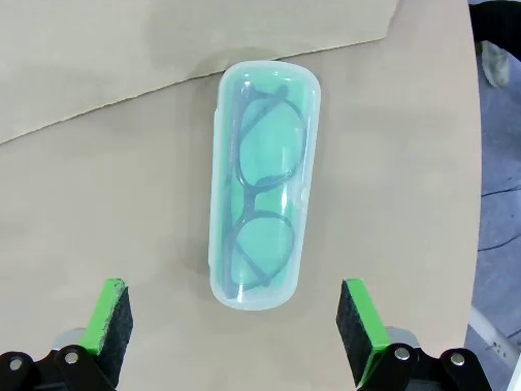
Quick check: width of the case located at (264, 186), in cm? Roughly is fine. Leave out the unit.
6
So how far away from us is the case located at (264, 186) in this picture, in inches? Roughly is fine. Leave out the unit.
9
